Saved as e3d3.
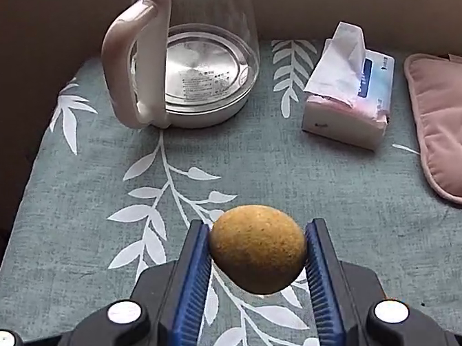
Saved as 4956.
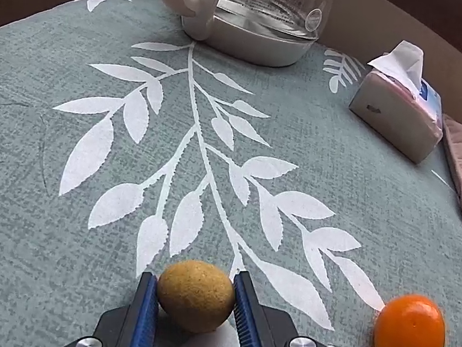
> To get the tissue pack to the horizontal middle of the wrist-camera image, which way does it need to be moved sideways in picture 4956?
left
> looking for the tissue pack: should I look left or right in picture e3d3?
right
